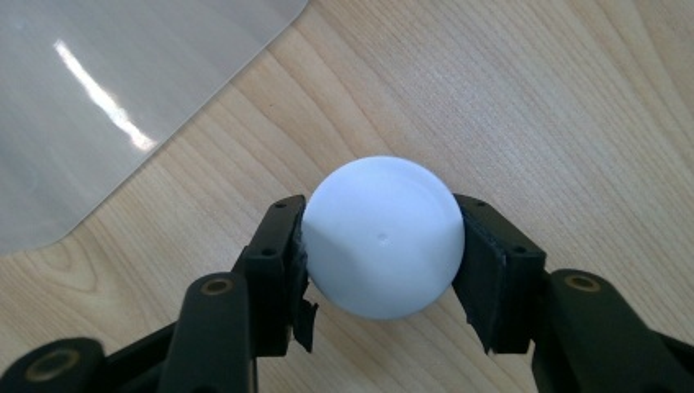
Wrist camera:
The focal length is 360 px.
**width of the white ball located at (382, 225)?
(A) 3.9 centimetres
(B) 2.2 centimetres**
A

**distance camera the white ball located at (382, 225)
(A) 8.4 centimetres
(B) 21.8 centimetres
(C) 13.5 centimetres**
A

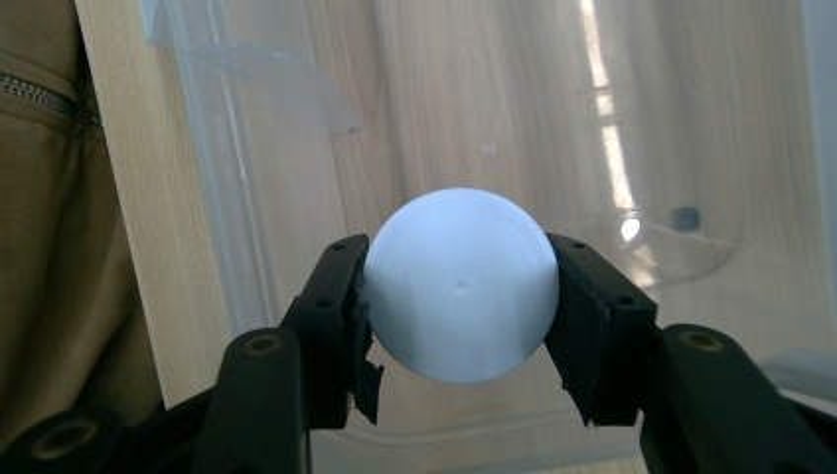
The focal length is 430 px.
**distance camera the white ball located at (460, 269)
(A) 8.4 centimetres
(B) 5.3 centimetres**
A

